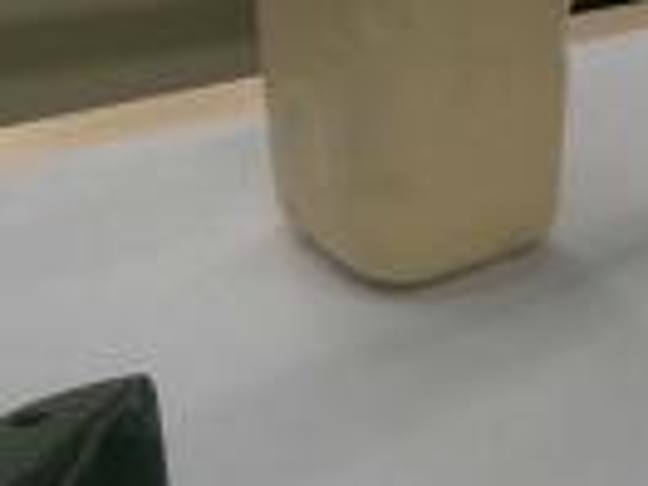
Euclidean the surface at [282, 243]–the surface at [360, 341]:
7 cm
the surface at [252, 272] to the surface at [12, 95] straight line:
132 cm
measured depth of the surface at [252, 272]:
37 cm
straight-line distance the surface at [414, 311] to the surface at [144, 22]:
141 cm
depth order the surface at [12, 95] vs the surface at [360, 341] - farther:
the surface at [12, 95]
